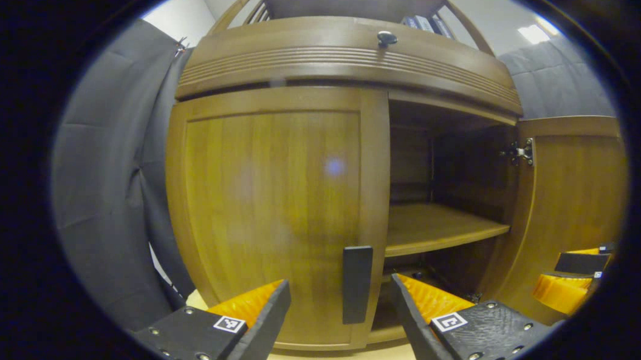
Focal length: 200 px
measured depth of the round knob @ (x=386, y=39): 18.4 cm
greater camera distance (the dark vertical handle @ (x=356, y=285), the inner shelf @ (x=435, y=226)): the inner shelf
point-to-point distance the dark vertical handle @ (x=356, y=285)–the inner shelf @ (x=435, y=226): 22.6 cm
extra camera distance the spot at (x=432, y=234) compared to the spot at (x=174, y=224): 6.7 cm
nearer of the spot at (x=428, y=194) and the spot at (x=330, y=186): the spot at (x=330, y=186)
depth of the spot at (x=372, y=183): 21.4 cm
lens-to-spot at (x=360, y=51) distance: 20.7 cm
depth at the spot at (x=441, y=64): 20.5 cm
